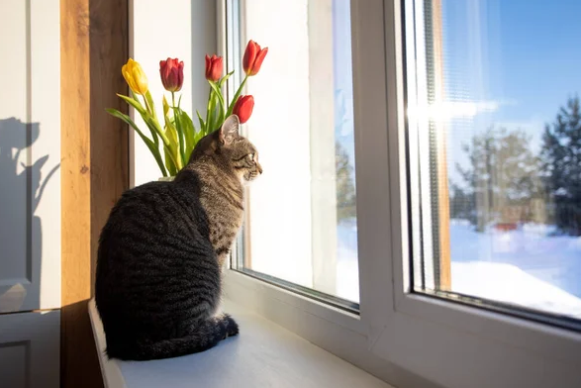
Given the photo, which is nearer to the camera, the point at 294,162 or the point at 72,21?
the point at 294,162

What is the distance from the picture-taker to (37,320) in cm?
138

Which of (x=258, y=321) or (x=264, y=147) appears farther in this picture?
(x=264, y=147)

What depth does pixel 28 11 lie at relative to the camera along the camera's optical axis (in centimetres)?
140

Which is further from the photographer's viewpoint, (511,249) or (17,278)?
(17,278)

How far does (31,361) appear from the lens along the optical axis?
1376mm

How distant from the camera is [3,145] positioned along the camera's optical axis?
54.1 inches

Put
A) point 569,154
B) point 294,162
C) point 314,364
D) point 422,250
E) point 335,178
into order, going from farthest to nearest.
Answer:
point 294,162, point 335,178, point 314,364, point 422,250, point 569,154

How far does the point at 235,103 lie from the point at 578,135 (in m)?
0.86

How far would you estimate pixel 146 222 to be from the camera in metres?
0.81

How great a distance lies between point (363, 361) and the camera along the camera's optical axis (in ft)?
2.12

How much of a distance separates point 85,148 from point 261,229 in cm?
69

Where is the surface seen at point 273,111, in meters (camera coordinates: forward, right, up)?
(1.33, -0.05, 0.25)

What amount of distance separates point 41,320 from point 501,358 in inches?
55.3

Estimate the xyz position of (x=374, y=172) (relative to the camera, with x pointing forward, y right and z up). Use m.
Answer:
(0.61, 0.12, 0.03)

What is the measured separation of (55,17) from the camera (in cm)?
143

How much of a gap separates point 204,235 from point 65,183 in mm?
830

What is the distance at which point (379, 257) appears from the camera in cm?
60

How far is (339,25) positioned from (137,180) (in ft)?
2.83

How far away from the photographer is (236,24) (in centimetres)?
151

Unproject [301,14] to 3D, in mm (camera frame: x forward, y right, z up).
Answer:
(1193, 30, 490)

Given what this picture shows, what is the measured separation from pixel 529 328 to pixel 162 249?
60cm

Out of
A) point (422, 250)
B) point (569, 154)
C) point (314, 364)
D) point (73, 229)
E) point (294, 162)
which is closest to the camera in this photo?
point (569, 154)
